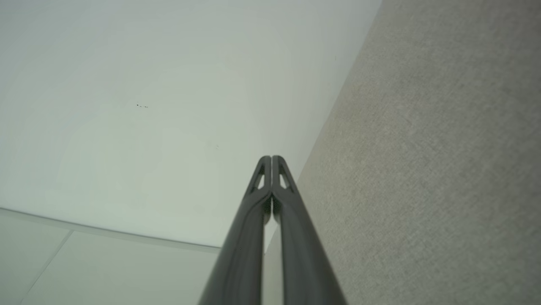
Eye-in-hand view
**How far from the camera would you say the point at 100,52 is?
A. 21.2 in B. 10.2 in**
A

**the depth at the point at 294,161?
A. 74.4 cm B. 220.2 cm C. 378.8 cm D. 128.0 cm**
A

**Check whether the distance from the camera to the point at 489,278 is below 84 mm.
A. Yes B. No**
B

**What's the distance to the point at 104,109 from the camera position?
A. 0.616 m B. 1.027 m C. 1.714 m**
A

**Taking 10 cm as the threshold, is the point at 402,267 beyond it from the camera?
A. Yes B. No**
A

